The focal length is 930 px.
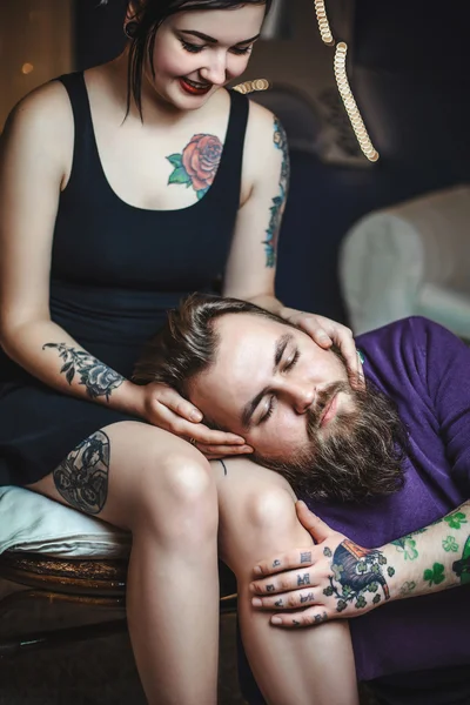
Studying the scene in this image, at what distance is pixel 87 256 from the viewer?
4.76 feet

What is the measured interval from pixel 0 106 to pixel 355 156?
1314mm

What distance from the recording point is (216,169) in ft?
4.91

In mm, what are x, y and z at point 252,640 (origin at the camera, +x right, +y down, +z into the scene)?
(21, 357, 1149)

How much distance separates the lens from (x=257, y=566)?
1142 millimetres

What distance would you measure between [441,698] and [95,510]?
54 cm

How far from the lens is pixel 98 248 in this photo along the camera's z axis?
4.74 feet

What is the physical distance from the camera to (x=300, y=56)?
2.54 metres

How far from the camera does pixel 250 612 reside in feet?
3.76

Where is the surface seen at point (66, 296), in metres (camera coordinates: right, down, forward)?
(-0.27, -0.09, 1.50)

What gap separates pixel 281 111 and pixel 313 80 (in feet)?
0.41

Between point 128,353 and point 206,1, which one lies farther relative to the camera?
point 128,353

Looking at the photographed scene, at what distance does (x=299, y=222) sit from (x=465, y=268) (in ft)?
1.87

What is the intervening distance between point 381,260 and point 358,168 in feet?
1.50

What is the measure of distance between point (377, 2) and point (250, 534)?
1959 millimetres

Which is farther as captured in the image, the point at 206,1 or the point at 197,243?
the point at 197,243

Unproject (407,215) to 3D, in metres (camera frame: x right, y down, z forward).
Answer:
(0.47, -0.38, 2.56)

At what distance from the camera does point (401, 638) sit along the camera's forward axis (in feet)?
4.02

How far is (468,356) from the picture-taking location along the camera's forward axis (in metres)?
1.36

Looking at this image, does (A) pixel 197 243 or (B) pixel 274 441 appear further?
(A) pixel 197 243

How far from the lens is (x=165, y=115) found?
1.45 metres
